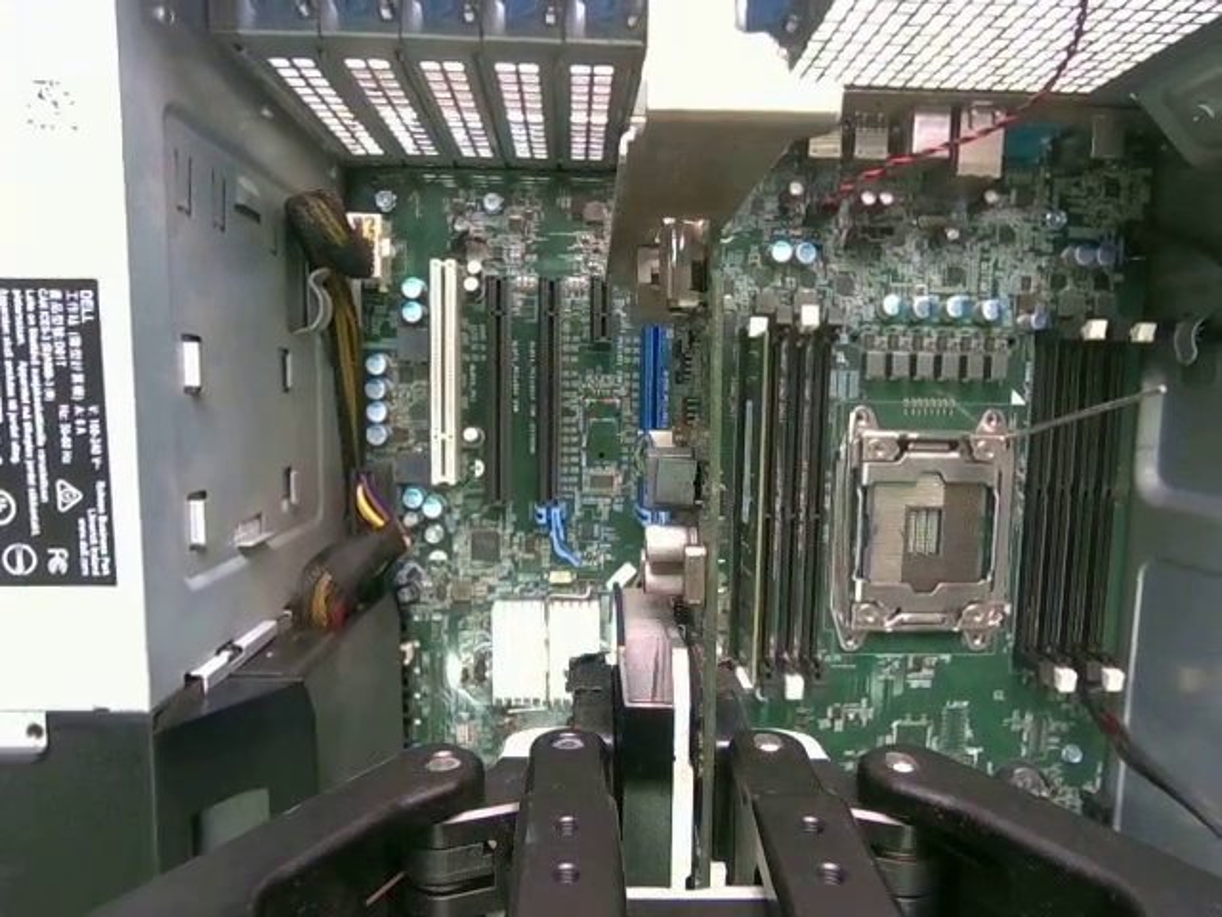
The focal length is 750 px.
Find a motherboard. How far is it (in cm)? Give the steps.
Pixel: (919, 562)
Endpoints: (367, 439), (1125, 469)
Span in the image = √((1125 - 367)² + (469 - 439)²) = 759 px
Actual span ≈ 31.3 cm
Distance from the camera = focal length · actual span / span in the image = 750 · 31.3 / 759 = 30.9 cm
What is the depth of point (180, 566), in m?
0.176
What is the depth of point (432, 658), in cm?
31.0
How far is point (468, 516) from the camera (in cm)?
30.5
